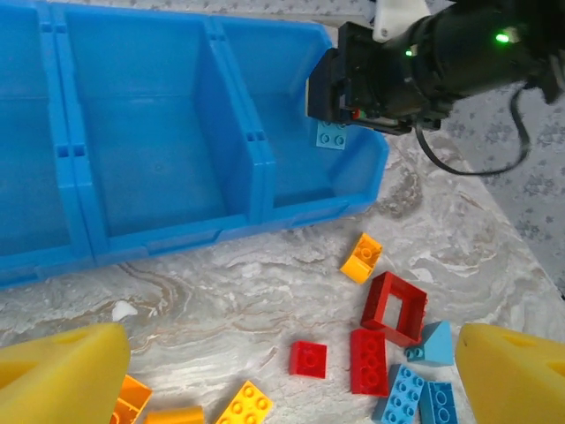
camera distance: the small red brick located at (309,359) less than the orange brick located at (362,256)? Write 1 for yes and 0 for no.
1
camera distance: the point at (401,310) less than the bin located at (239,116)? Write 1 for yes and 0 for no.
0
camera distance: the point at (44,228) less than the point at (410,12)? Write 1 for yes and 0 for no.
0
